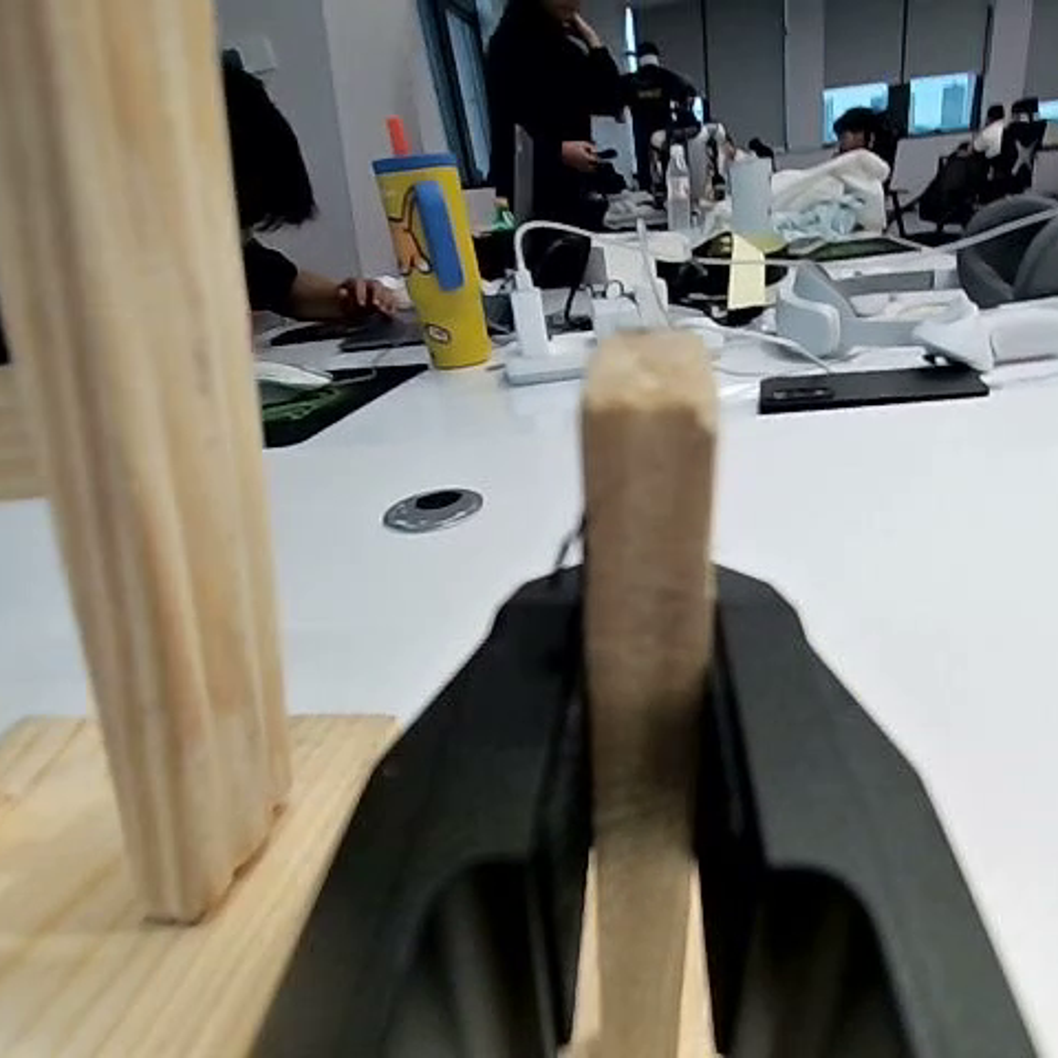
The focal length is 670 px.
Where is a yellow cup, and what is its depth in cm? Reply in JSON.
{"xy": [422, 192], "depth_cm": 67.2}
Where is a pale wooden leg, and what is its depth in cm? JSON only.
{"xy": [651, 395], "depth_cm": 6.1}
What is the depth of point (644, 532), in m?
0.06
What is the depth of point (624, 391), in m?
0.06
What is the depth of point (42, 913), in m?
0.15
